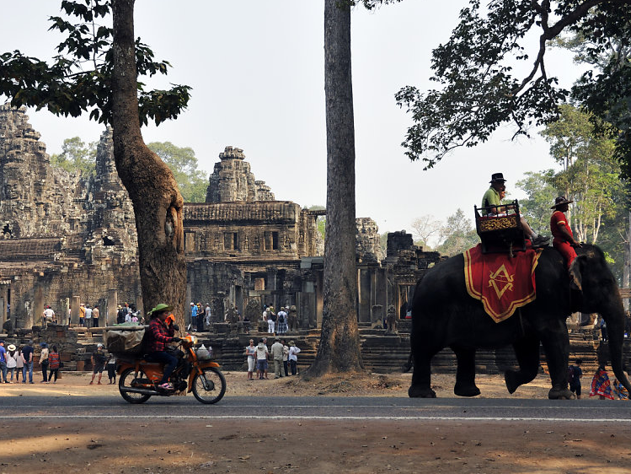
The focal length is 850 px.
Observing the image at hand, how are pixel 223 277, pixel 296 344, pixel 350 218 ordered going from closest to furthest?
pixel 350 218 → pixel 296 344 → pixel 223 277

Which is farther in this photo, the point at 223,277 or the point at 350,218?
the point at 223,277

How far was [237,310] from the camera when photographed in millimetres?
48245

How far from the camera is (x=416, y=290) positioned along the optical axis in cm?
1271

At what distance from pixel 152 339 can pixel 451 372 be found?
16.8 metres

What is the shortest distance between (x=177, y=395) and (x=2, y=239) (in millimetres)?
44656

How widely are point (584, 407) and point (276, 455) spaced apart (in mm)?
4475

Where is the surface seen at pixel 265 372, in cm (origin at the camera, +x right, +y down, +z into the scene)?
(-162, 439, 2770)

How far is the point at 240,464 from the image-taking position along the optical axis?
7.94 m

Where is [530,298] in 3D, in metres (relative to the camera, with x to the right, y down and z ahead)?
(2.86, 0.81, 11.40)

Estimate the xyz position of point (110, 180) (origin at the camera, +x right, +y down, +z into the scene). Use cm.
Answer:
(-1354, -370, 5599)

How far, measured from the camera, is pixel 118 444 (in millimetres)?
8536

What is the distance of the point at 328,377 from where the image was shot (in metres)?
20.2

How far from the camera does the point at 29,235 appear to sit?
5884 cm

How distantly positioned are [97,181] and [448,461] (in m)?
52.2

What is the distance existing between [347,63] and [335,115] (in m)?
1.32

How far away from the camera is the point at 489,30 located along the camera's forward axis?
20900 mm

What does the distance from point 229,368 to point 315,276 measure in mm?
11389

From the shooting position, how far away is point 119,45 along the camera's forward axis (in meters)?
14.8

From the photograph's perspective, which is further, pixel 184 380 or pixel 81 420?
pixel 184 380

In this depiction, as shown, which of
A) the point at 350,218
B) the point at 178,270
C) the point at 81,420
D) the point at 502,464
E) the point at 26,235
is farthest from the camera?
the point at 26,235

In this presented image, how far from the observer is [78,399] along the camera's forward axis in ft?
40.4

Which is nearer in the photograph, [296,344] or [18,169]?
[296,344]
